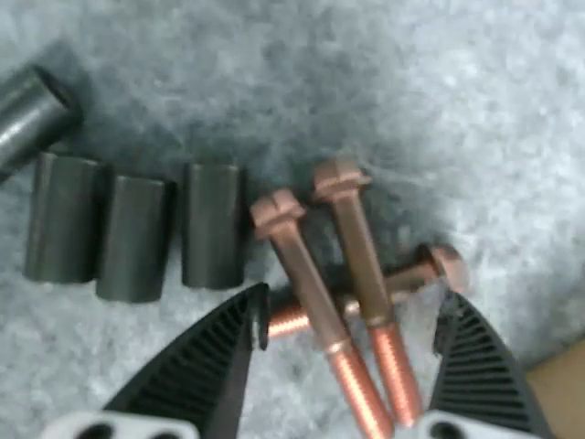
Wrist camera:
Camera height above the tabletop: 12.6 cm.
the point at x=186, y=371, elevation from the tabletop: 3.9 cm.
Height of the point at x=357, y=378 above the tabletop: 1.6 cm.
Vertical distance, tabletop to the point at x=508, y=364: 4.7 cm.
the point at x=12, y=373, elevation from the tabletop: 0.0 cm.
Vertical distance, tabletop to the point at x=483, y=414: 5.6 cm.
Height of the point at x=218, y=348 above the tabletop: 3.1 cm.
